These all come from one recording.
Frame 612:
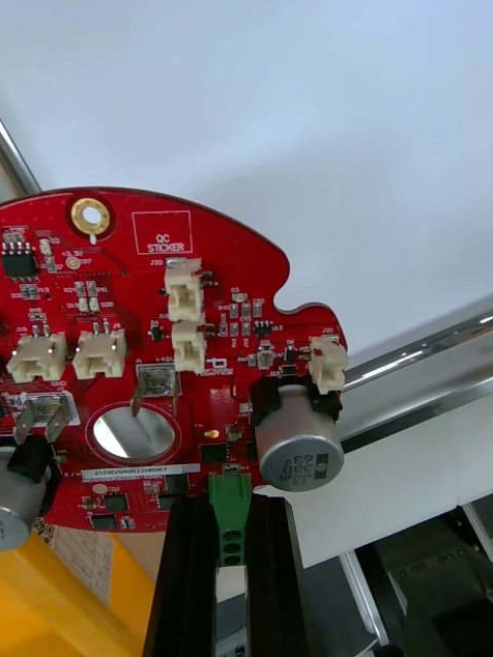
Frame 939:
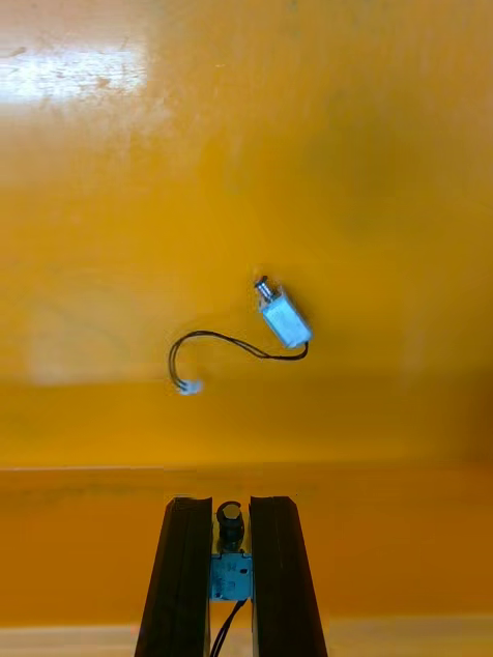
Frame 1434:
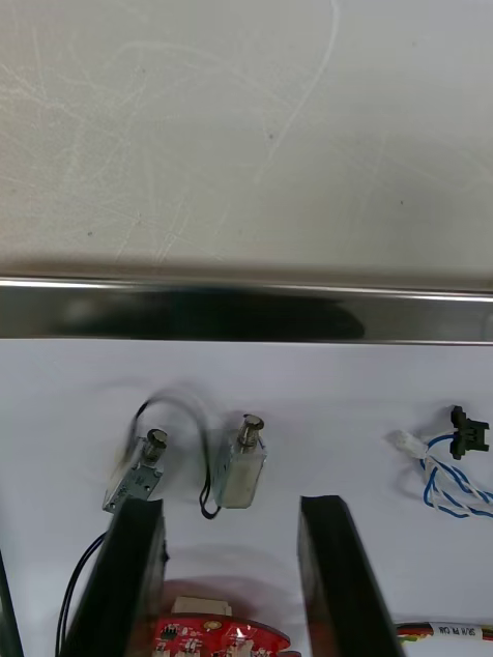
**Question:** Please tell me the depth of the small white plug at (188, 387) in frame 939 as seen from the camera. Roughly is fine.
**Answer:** 7 inches

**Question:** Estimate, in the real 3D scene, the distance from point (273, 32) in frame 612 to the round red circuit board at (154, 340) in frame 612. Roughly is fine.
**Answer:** 5 inches

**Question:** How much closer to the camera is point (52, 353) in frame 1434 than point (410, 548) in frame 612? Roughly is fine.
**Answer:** 17 inches

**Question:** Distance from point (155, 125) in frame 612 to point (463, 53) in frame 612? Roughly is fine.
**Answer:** 5 inches

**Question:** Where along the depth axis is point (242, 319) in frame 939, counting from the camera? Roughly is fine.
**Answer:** 6 inches

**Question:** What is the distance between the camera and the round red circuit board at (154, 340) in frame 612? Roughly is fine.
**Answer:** 3 inches

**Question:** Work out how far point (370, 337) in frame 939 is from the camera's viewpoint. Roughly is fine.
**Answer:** 6 inches

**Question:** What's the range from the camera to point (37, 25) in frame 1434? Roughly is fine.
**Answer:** 3 inches

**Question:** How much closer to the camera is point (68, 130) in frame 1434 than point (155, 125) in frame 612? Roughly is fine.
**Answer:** 2 inches

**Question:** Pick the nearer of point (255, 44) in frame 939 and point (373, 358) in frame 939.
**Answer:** Point (255, 44) in frame 939

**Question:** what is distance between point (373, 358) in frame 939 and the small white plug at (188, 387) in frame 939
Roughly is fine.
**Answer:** 3 inches

